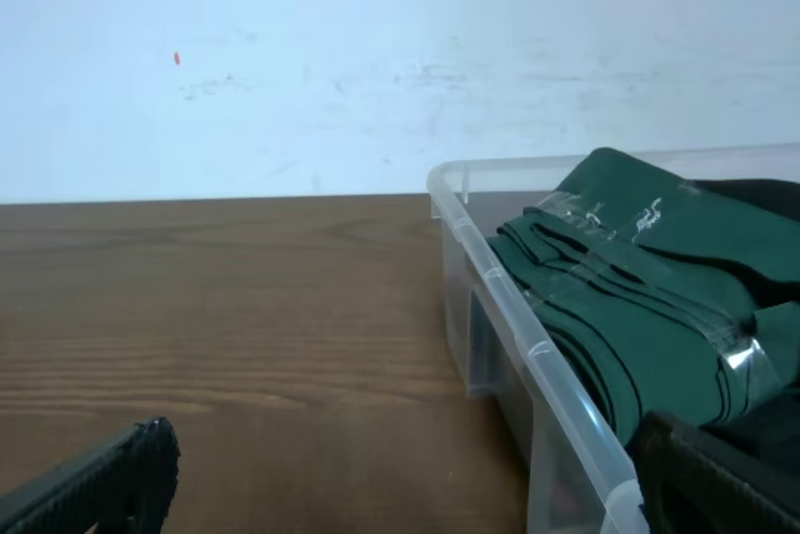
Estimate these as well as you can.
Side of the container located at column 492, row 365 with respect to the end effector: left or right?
Right.
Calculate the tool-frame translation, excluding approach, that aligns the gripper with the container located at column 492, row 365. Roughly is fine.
Right: 6 cm, down: 12 cm.
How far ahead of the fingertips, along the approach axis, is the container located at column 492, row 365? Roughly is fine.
18 cm.
